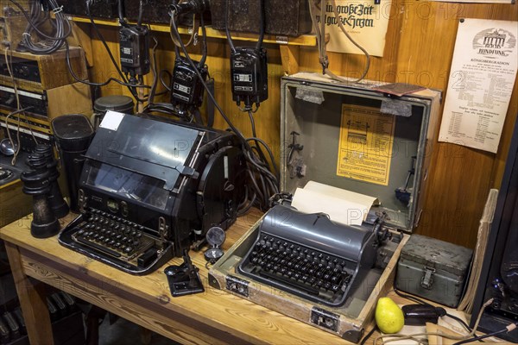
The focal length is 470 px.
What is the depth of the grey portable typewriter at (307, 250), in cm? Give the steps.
Endpoints: (251, 238), (365, 276)
Real span ~ 32.4 cm
Span in the image = sqrt((365 - 251)**2 + (276 - 238)**2) = 120 px
Distance from the camera = focal length * real span / span in the image = 470 * 32.4 / 120 = 126.9 cm
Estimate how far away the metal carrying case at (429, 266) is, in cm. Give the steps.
Endpoints: (398, 259), (467, 280)
Real span ~ 19.5 cm
Span in the image = sqrt((467 - 398)**2 + (280 - 259)**2) = 72 px
Distance from the camera = focal length * real span / span in the image = 470 * 19.5 / 72 = 127.3 cm
